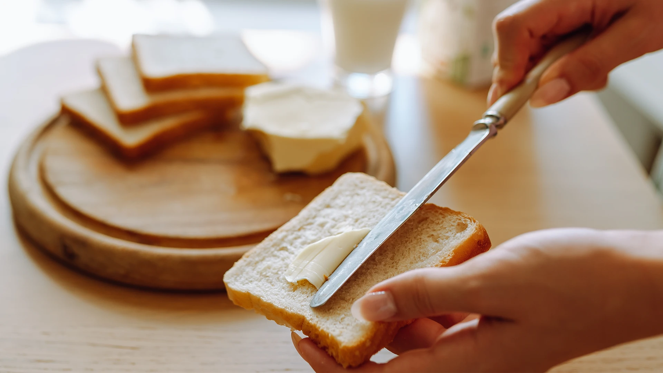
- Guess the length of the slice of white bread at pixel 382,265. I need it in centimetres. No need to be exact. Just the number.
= 12
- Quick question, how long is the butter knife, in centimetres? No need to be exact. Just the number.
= 20
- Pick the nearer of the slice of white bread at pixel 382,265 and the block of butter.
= slice of white bread
